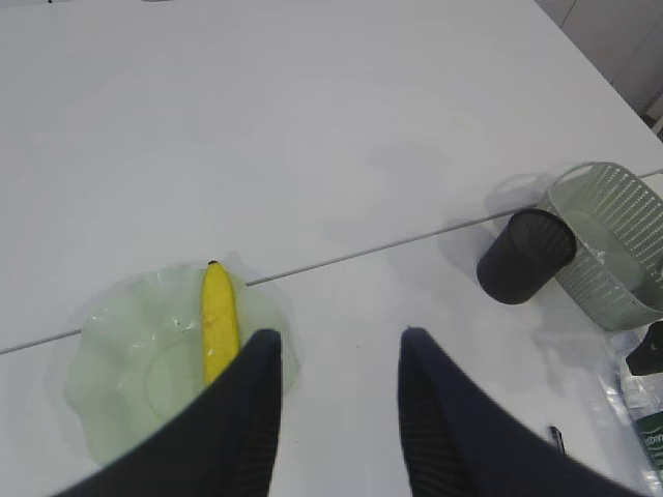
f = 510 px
Relative to my fingers, the banana is on my left.
Ignoring sideways offset, the banana is ahead of the fingertips along the gripper's pointing direction by 371 millimetres.
